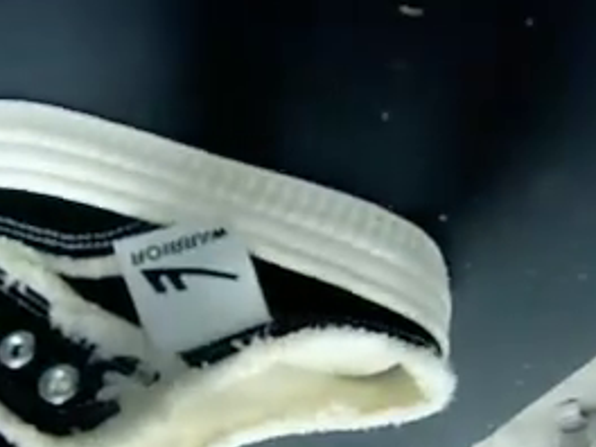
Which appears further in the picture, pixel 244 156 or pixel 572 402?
pixel 572 402

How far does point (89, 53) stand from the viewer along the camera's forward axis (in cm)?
12.9

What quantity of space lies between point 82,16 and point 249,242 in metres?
0.086

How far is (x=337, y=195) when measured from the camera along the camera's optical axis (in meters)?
0.155

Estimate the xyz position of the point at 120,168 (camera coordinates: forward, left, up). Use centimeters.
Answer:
(13.9, 5.3, 1.9)

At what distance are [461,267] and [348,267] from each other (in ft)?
0.191

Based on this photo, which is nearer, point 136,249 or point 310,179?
point 136,249

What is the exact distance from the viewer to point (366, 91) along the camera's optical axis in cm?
13.2

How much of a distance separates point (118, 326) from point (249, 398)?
0.077 meters

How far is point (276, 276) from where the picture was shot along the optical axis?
135mm

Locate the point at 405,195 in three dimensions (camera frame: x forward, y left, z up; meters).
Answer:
(0.156, -0.035, 0.010)

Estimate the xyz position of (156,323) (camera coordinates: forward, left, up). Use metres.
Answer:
(0.116, 0.036, -0.025)

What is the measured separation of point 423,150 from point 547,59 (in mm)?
49

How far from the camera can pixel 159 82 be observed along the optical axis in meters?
0.136

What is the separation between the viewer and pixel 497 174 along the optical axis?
0.470 ft

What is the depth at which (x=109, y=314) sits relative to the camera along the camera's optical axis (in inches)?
4.58

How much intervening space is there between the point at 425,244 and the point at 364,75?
0.062 meters

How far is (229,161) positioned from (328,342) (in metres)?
0.067

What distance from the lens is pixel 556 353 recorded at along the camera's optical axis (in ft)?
0.665

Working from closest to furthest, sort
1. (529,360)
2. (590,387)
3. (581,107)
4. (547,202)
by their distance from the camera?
(581,107)
(547,202)
(529,360)
(590,387)

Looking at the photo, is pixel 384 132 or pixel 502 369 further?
pixel 502 369

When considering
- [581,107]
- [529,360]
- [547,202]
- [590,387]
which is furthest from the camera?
[590,387]

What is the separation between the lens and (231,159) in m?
0.154
